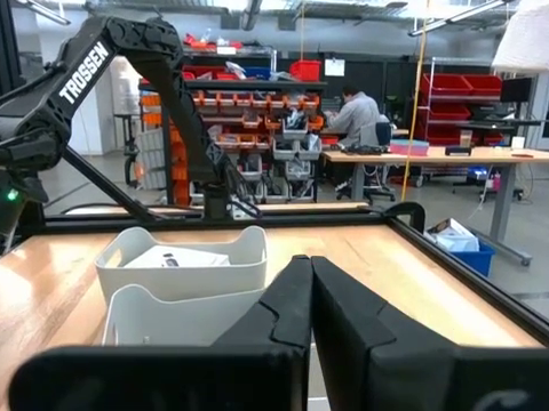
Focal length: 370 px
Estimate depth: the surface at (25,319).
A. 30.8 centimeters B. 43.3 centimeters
B. 43.3 centimeters
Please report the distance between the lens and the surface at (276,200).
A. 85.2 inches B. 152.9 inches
A. 85.2 inches
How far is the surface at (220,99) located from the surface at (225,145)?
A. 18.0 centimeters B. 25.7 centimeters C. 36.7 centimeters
B. 25.7 centimeters
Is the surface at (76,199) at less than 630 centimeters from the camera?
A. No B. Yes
B. Yes
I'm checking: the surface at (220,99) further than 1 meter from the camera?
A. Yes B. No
A. Yes
